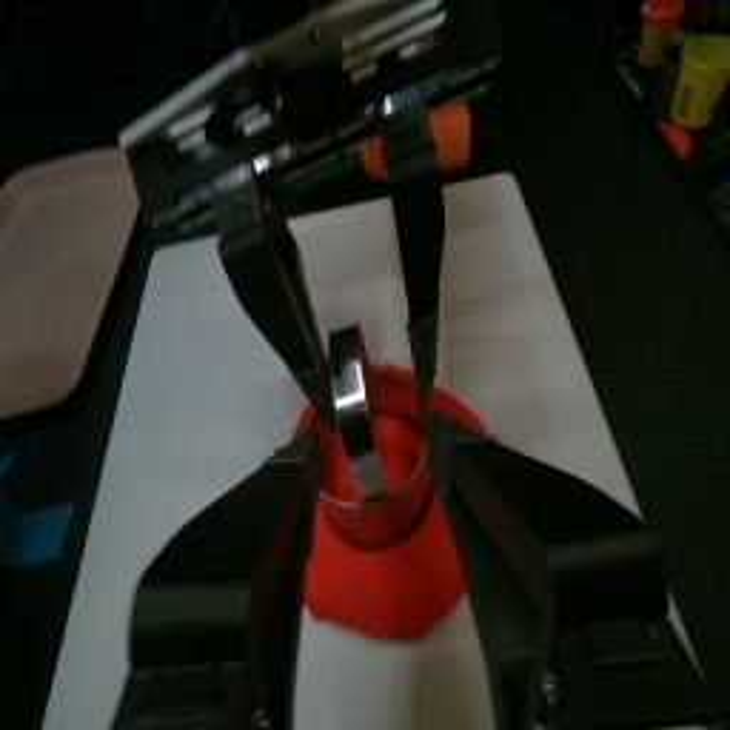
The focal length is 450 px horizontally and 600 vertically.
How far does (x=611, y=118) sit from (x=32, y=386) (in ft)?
1.52

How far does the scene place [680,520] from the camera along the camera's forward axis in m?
0.22

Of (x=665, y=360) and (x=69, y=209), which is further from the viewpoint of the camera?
(x=69, y=209)

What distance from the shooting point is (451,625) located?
20.7 centimetres

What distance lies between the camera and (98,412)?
0.29m

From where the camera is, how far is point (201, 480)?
0.26 meters

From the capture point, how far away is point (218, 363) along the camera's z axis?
29.7cm

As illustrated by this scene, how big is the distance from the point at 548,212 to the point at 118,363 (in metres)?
0.32

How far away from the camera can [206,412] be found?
0.28m

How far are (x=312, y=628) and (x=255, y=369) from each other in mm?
128

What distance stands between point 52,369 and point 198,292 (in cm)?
10.8

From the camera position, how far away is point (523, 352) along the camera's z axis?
0.881ft

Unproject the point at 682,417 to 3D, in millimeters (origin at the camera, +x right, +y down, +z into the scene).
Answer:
(172, 20, 240)

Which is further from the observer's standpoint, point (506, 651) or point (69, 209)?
point (69, 209)

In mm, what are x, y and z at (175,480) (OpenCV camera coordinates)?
(-111, 49, 260)

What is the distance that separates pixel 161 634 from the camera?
0.226ft

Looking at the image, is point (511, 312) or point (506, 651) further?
point (511, 312)
